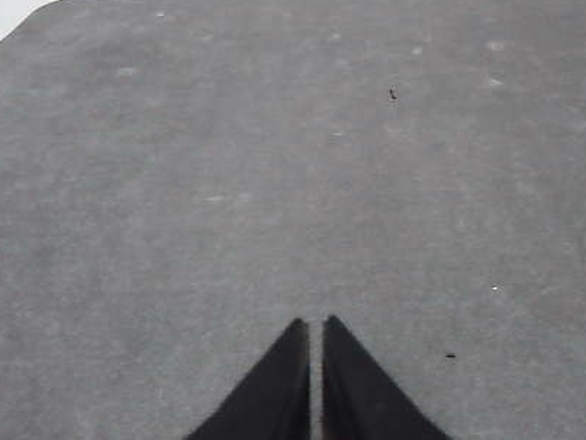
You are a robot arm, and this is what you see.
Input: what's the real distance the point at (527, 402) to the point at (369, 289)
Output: 0.085 m
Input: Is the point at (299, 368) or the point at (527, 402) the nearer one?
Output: The point at (299, 368)
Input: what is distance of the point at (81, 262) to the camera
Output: 0.338 m
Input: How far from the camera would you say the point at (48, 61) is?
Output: 0.561 m
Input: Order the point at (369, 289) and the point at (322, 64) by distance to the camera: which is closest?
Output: The point at (369, 289)
